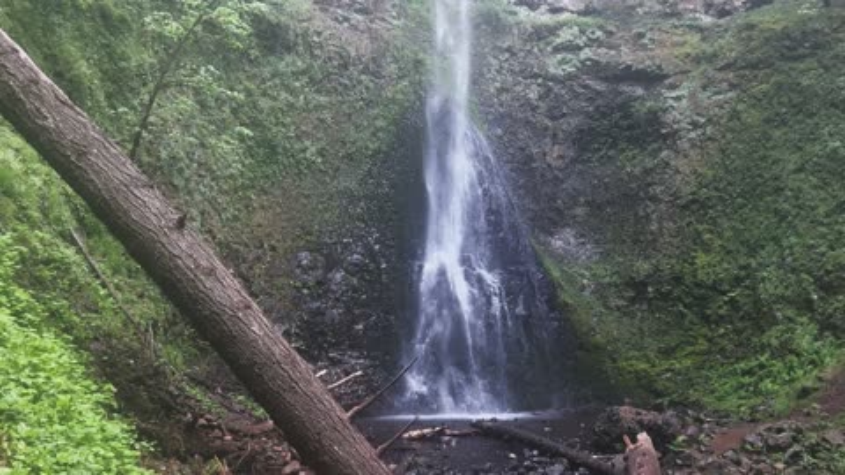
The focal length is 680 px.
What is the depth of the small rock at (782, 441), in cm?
777.0
